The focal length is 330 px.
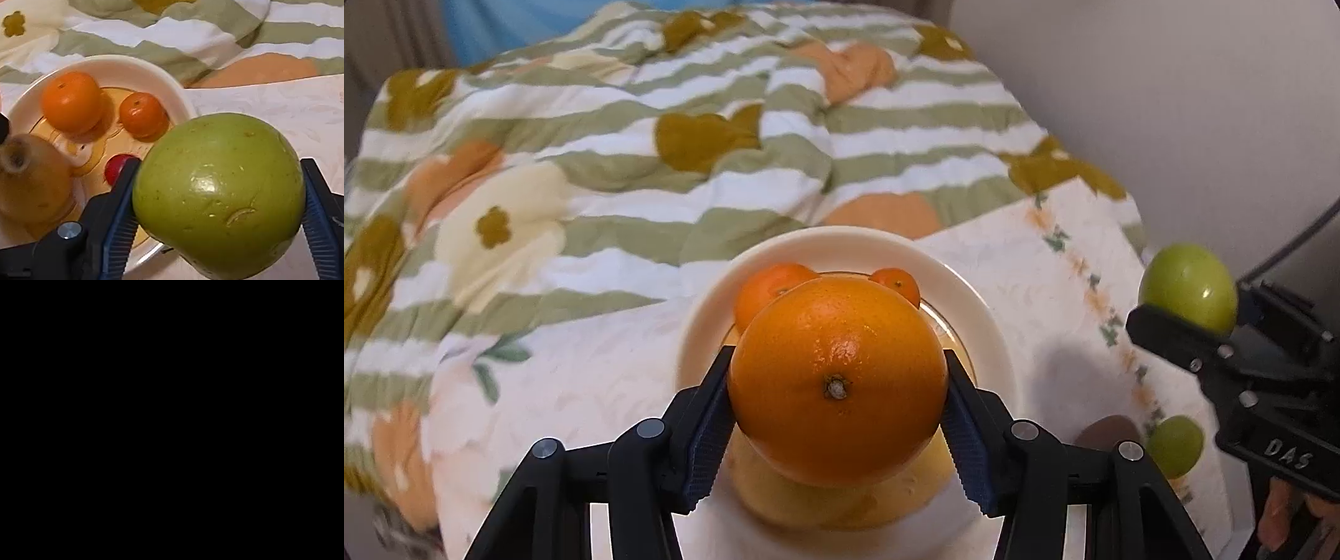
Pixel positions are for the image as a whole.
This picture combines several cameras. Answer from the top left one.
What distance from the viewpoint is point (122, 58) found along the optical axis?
29.2 cm

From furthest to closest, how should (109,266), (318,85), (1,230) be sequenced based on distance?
(318,85) → (1,230) → (109,266)

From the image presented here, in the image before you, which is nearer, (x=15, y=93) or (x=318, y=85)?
(x=318, y=85)

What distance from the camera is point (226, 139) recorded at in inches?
3.75

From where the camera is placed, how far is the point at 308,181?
3.81 inches

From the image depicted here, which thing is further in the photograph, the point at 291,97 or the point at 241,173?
the point at 291,97

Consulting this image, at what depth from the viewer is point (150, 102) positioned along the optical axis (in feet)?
0.868

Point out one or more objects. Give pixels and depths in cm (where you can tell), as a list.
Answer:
- green apple (218, 197): 8.6 cm
- plate (164, 88): 27.3 cm
- yellow pear (28, 181): 22.4 cm
- small red fruit (117, 167)

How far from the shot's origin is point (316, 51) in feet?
1.571

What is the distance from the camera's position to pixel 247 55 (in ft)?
1.734

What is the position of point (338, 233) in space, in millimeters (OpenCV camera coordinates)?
(42, 26, 76)

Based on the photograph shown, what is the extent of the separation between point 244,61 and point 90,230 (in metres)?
0.472

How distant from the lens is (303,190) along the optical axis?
0.302ft

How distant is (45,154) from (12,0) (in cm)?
64.5

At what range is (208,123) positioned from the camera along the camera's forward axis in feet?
0.336

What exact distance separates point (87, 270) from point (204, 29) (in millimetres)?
477

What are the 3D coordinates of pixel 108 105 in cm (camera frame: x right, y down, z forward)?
(-6.0, -3.2, 30.7)

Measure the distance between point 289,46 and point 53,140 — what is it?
16.35 inches
